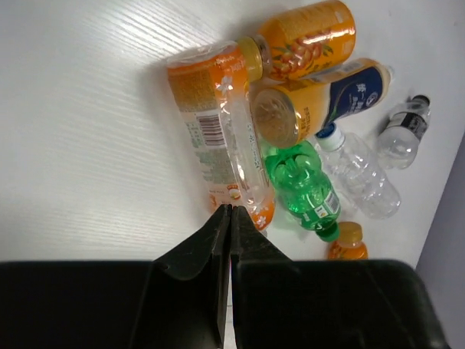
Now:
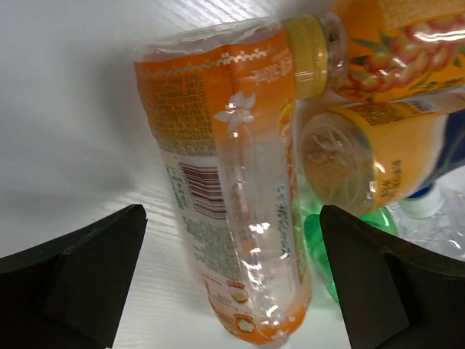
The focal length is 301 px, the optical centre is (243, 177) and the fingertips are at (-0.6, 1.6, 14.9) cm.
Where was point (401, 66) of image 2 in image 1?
[298, 58]
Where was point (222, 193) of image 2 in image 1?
[221, 129]
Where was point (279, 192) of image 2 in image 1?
[248, 127]
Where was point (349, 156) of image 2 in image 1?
[282, 111]
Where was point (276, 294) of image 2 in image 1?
[256, 190]
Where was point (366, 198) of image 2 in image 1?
[294, 133]
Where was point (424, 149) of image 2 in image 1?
[320, 102]
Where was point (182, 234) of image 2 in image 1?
[194, 169]
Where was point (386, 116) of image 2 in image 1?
[297, 85]
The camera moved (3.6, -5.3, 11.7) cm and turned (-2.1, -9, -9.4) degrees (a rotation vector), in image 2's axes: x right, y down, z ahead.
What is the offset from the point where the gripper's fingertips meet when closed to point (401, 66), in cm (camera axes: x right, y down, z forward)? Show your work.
Same point in image 1: (298, 58)
Lens distortion: small
Without the rotation = (298, 58) rotated by (2.1, 9, 9.4) degrees = (371, 54)
Disparity in x = 371 − 401 = -30 px
Pixels from centre = 371 − 243 = 128 px
Depth = (focal length × move right − pixels from centre × move ahead) / disparity = (301 × 3.6 − 128 × 11.7) / (-30) = (1083.6 − 1497.6) / (-30) = -414 / (-30) = 13.8 cm
Right of the camera ≈ 7.4 cm
Down from the camera ≈ -5.1 cm
From the fingertips = (right, down, depth) − fingertips = (7.4, -5.1, 13.8) − (-0.6, 1.6, 14.9) = (8.0, -6.7, -1.1) cm
Between the fingers? no
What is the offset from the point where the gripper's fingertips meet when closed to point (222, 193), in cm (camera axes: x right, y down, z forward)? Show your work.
Same point in image 1: (221, 129)
Lens distortion: small
Without the rotation = (221, 129) rotated by (2.1, 9, 9.4) degrees = (277, 118)
Disparity in y = 118 − 193 = -75 px
Pixels from centre = 118 − 177 = -59 px
Depth = (focal length × move down − pixels from centre × move ahead) / disparity = (301 × (-5.3) − (-59) × 11.7) / (-75) = (-1595.3 − (-690.3)) / (-75) = -905 / (-75) = 12.1 cm
Right of the camera = (x − centre x) × depth / focal length = (222 − 243) × 12.1 / 301 = -0.8 cm
Down from the camera = (y − centre y) × depth / focal length = (193 − 177) × 12.1 / 301 = 0.6 cm
From the fingertips = (right, down, depth) − fingertips = (-0.8, 0.6, 12.1) − (-0.6, 1.6, 14.9) = (-0.2, -1.0, -2.8) cm
Between the fingers? no
